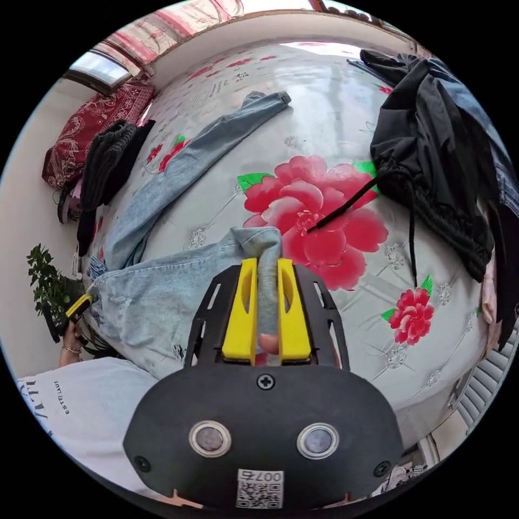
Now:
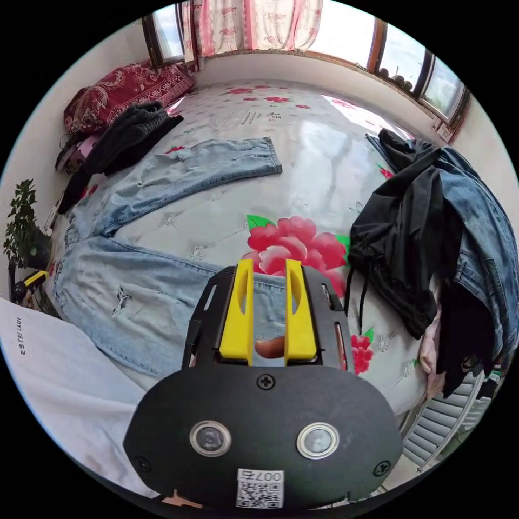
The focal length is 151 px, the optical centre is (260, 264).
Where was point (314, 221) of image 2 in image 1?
[321, 156]
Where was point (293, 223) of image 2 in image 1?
[294, 166]
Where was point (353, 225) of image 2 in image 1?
[372, 146]
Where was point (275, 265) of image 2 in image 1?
[284, 222]
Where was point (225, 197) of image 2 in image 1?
[210, 169]
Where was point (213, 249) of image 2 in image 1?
[212, 228]
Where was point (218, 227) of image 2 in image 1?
[211, 202]
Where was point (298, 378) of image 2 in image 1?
on the gripper
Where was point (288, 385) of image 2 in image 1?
on the gripper
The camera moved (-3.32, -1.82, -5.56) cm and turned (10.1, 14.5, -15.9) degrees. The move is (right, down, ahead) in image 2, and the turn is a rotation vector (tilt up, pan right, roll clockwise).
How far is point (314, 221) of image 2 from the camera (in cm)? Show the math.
Same point in image 1: (321, 156)
Lens distortion: too large to triangulate
Depth ≈ 28.2 cm
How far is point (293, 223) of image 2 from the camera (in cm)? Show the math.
Same point in image 1: (294, 166)
Lens distortion: too large to triangulate
Depth ≈ 28.2 cm
